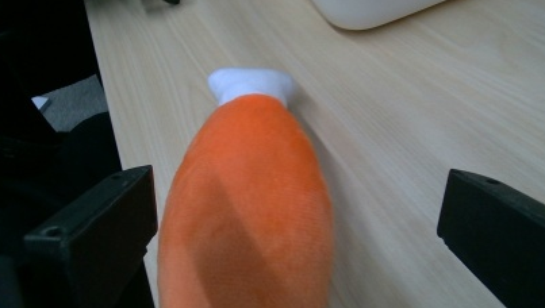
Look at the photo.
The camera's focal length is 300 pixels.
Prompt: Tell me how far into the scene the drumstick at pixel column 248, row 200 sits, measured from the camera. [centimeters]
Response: 11.3 cm.

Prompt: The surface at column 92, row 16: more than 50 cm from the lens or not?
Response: No.

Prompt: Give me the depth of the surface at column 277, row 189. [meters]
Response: 0.117 m.

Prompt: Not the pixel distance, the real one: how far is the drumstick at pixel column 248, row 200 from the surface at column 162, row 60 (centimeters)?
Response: 19.7 cm.

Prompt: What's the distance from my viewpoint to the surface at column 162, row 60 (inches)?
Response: 10.2 in.

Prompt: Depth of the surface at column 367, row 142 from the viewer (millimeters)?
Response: 167 mm.

